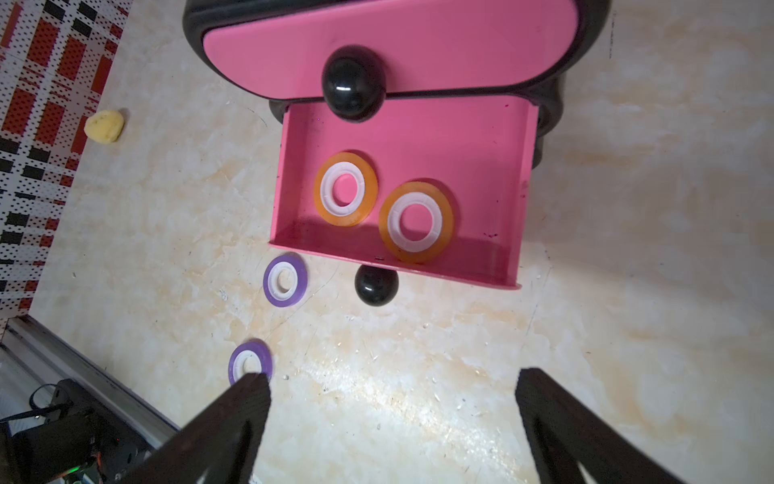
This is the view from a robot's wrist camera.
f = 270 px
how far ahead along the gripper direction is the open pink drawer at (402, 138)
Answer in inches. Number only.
6.0
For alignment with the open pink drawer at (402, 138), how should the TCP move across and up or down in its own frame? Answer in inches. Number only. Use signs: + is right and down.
[0.3, -2.3]
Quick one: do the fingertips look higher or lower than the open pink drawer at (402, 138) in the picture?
lower
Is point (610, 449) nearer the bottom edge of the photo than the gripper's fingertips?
yes
